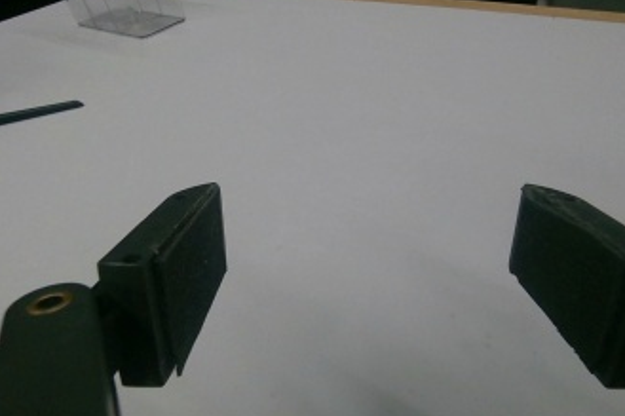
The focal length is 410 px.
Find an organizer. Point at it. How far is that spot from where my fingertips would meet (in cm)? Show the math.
Where the fingertips would meet: at (368, 223), depth ≈ 11.2 cm
Organizer: at (124, 0), depth ≈ 39.5 cm
Forward = object depth - fingertip depth = 39.5 - 11.2 = 28.3 cm
Right of the fingertips ≈ -21.2 cm
Down from the fingertips ≈ -19.8 cm
Distance = sqrt(forward^2 + right^2 + down^2) = sqrt(28.3^2 + (-21.2)^2 + (-19.8)^2) = 40.5 cm
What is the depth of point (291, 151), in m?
0.243
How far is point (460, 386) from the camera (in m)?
0.132
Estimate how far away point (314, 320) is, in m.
0.156
